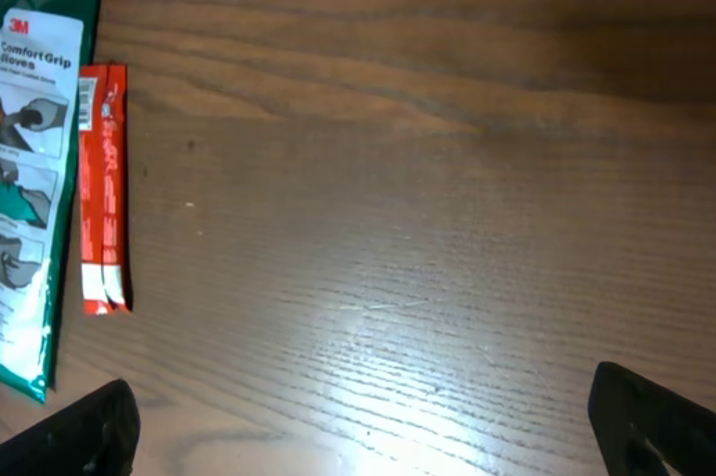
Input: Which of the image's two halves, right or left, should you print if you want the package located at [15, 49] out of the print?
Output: right
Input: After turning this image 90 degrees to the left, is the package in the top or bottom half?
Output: bottom
